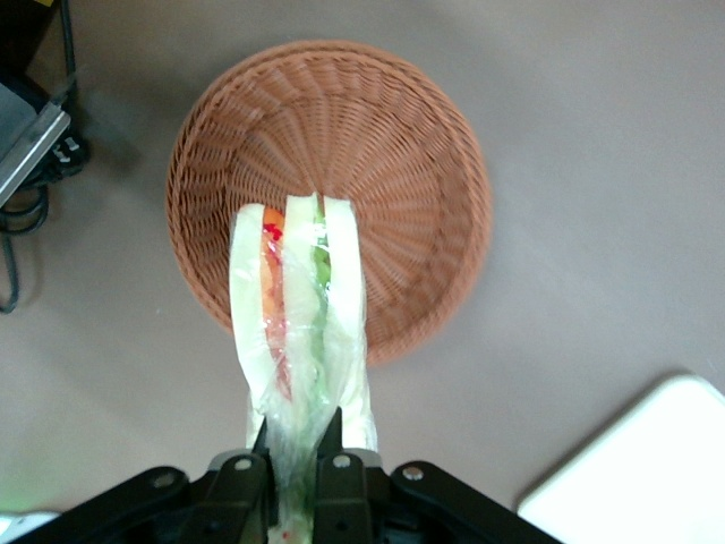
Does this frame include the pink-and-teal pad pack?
No
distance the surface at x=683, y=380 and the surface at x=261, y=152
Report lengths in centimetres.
49.2
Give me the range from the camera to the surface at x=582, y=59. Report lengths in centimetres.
39.1
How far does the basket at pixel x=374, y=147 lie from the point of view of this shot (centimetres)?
41.2
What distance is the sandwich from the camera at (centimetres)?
14.1
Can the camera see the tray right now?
Yes
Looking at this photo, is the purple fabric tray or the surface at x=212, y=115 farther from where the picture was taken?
No purple fabric tray in this image
